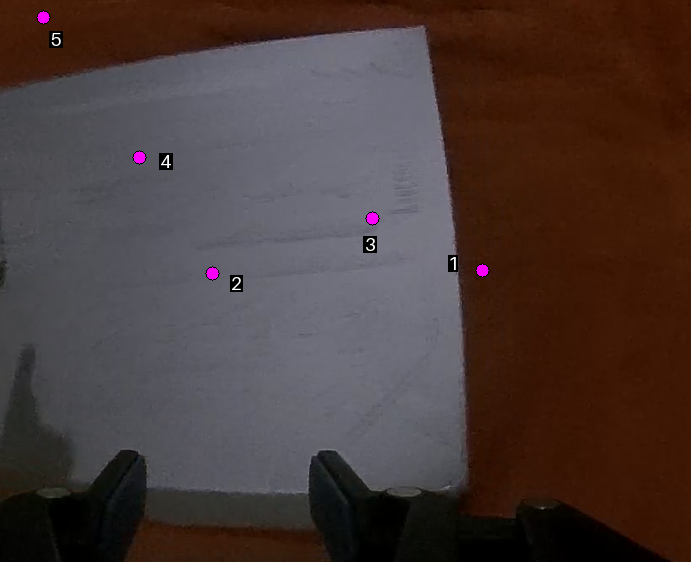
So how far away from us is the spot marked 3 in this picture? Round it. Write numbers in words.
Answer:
Thirty centimetres
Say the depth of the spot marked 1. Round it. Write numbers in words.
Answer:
Thirty-one centimetres
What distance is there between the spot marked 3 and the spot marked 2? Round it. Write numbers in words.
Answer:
Eight centimetres
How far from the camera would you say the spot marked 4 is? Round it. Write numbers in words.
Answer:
Thirty-three centimetres
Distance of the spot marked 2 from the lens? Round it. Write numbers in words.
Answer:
Thirty centimetres
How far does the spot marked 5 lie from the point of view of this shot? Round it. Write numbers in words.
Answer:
Thirty-nine centimetres
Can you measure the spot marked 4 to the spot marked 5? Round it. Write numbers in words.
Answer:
Eighteen centimetres
